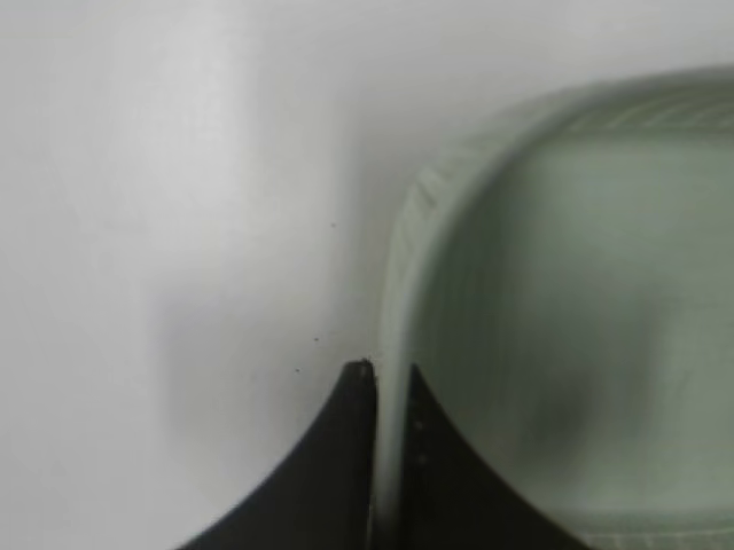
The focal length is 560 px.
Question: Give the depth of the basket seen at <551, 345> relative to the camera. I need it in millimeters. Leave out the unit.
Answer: 169

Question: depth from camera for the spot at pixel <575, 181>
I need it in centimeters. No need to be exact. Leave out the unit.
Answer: 16

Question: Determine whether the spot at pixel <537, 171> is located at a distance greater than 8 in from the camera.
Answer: No

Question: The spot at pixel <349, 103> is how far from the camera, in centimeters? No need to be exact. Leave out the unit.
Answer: 15

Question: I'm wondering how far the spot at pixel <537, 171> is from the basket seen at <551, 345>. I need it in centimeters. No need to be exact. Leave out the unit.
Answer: 5

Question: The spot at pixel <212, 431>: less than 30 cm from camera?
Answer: Yes

